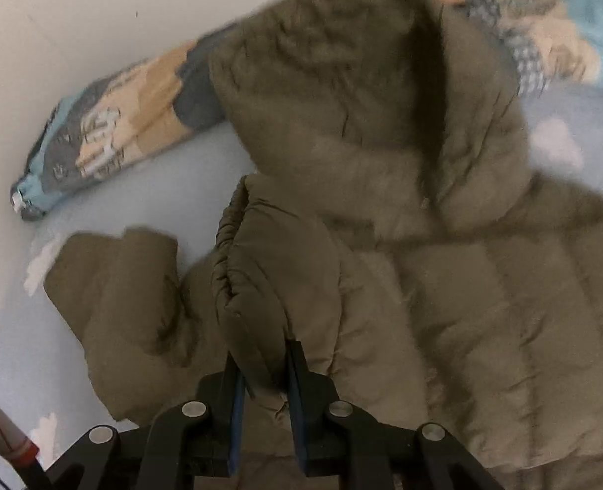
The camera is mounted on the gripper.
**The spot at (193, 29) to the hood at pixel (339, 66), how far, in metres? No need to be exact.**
0.73 m

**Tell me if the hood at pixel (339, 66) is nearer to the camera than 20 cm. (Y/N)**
N

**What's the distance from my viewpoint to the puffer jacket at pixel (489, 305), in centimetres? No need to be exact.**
20 cm

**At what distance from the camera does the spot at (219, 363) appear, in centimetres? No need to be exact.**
22 cm

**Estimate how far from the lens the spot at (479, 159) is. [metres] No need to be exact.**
0.23 m

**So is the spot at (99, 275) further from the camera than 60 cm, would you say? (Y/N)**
N

